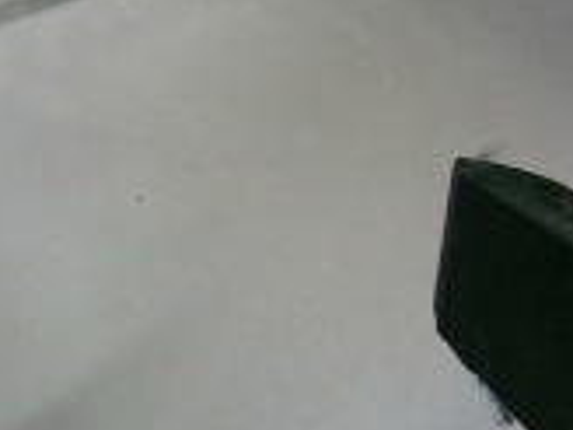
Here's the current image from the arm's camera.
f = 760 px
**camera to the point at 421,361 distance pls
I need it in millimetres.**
About 192 millimetres from the camera.

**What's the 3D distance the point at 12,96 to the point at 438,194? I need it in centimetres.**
I'd say 12.5 centimetres.

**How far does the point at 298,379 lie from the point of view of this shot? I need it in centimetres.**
It's about 17.5 centimetres away.

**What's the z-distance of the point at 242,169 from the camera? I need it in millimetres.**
210 millimetres from the camera.

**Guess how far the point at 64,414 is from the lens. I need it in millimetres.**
Its depth is about 146 millimetres.

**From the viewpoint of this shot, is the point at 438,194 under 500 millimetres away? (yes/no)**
Yes

